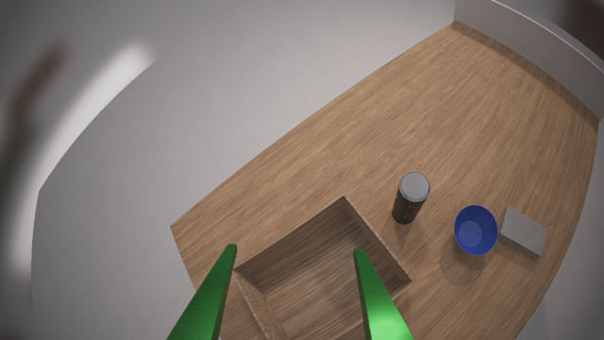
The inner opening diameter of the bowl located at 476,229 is 0.100 m.
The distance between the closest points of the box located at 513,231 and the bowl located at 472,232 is 0.020 m.
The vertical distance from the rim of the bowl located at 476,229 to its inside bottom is 0.032 m.
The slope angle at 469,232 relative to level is 0 degrees.
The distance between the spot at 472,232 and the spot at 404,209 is 0.184 m.
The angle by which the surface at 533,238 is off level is 0 degrees.
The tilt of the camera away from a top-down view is 33 degrees.
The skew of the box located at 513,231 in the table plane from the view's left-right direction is 36 degrees.
